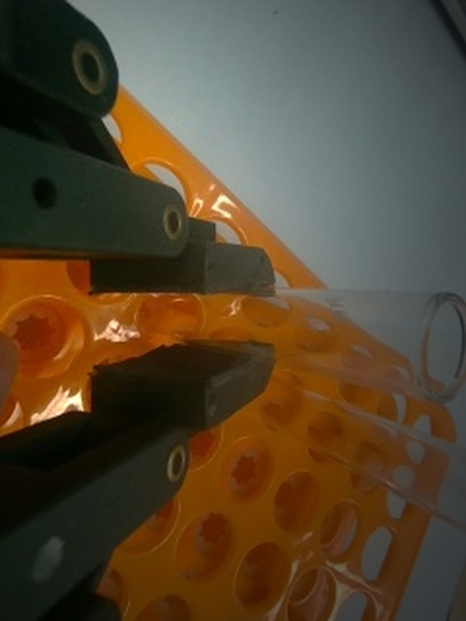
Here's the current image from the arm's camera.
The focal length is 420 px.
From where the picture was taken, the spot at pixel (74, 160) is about 5.2 cm away.
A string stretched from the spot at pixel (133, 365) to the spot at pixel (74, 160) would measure 4.3 cm.
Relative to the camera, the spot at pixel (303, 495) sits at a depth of 13.6 cm.
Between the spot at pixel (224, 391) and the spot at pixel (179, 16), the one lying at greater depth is the spot at pixel (179, 16).
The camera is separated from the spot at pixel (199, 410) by 7.6 cm.
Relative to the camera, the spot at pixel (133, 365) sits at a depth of 8.4 cm.
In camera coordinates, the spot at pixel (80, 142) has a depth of 6.7 cm.
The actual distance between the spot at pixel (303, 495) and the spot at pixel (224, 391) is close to 7.4 cm.
